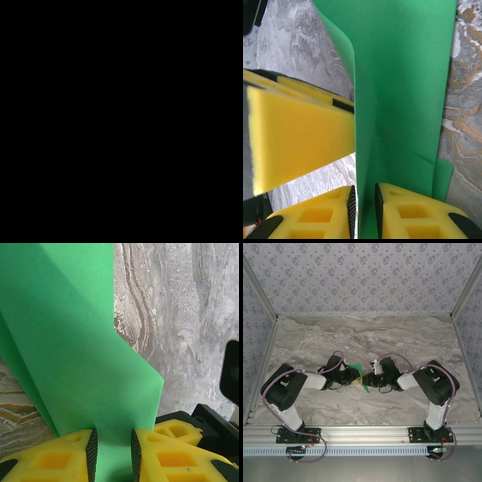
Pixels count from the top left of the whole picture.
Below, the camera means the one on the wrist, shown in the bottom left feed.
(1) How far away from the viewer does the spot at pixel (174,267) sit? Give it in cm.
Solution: About 15.7 centimetres.
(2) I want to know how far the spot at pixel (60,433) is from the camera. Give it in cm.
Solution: About 8.7 centimetres.
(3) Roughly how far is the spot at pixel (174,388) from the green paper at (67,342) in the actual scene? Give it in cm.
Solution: About 16.6 centimetres.
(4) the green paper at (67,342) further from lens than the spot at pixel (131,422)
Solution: No.
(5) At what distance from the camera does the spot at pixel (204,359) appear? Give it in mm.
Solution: About 305 millimetres.
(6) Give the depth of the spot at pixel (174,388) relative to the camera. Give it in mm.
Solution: About 215 millimetres.
